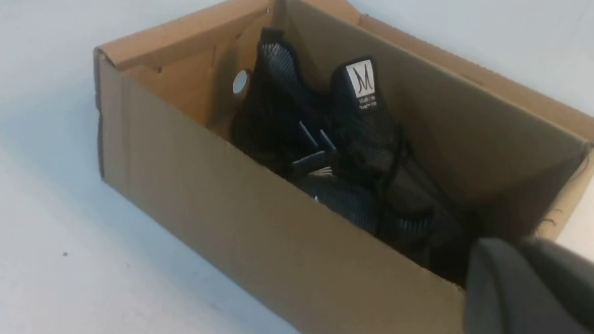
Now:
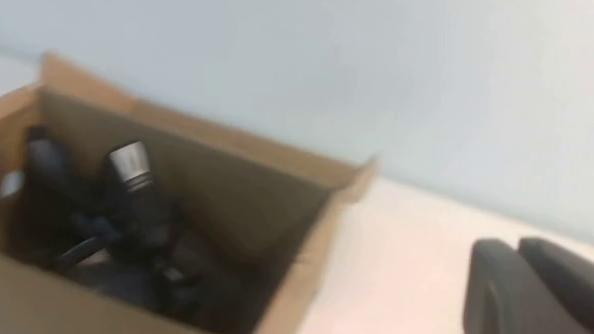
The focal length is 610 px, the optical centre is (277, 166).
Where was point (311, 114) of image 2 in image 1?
[558, 52]
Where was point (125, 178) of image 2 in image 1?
[356, 95]
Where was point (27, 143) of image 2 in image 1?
[264, 44]
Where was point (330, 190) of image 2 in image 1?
[588, 146]
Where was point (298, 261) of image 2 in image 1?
[549, 219]
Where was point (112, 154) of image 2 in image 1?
[344, 68]
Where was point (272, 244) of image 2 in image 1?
[497, 192]
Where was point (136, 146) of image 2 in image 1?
[367, 63]
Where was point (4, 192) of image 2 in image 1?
[235, 90]
